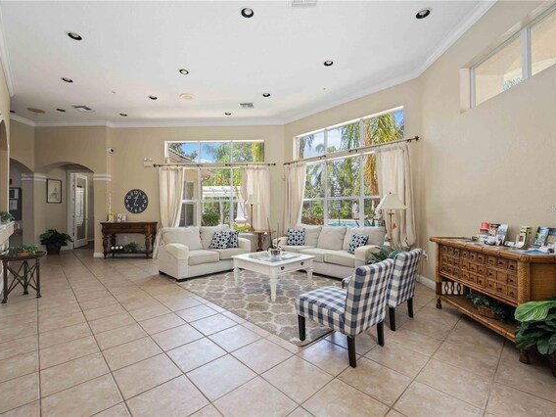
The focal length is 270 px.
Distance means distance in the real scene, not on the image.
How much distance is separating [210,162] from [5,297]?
4523 mm

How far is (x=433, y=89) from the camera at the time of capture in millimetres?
4085

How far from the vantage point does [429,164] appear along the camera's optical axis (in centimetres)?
421

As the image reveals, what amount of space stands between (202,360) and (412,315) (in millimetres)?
2302

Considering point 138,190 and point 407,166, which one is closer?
point 407,166

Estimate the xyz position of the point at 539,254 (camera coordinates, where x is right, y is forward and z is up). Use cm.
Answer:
(204, 215, -36)

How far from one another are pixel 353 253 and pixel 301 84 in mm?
3139

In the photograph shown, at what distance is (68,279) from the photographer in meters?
4.48

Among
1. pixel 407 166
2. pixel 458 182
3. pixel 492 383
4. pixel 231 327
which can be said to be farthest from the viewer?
pixel 407 166

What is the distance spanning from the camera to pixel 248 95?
5.24 meters

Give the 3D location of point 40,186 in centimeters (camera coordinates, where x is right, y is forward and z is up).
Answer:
(-610, 665, 57)

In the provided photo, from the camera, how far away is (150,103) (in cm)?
551

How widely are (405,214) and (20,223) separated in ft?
31.3

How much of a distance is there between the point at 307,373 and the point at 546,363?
1.89 meters

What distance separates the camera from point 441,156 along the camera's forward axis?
12.9ft

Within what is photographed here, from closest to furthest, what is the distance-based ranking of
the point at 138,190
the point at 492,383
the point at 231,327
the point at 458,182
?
the point at 492,383, the point at 231,327, the point at 458,182, the point at 138,190

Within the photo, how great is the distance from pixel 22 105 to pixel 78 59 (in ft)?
9.42

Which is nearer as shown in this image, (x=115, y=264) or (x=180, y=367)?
(x=180, y=367)

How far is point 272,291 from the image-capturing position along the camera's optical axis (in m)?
3.52

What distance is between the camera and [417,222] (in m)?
4.47

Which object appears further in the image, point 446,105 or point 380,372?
point 446,105

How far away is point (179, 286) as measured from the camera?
4.15 metres

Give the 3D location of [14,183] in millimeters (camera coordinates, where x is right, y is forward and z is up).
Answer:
(-7207, 7055, 684)
